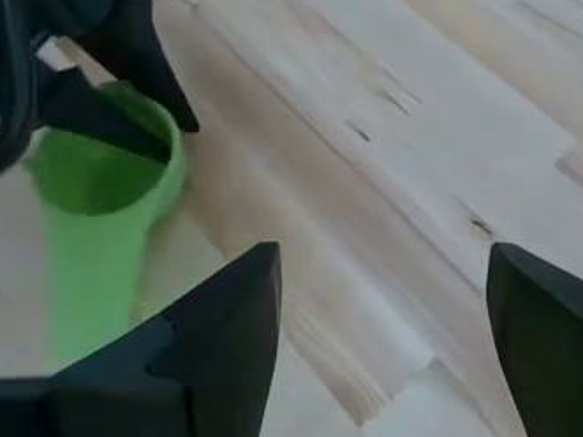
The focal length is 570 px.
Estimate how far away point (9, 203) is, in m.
0.28
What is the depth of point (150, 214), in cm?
26.6
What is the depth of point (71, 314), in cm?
25.3
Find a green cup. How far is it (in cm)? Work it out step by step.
Pixel: (108, 192)
Edges: (46, 228), (170, 210)
Apparent size = √((170 − 46)² + (228 − 210)²) = 125 px
Real size ≈ 5.8 cm
Depth = focal length × real size ÷ apparent size = 570 × 5.8 ÷ 125 = 26.4 cm
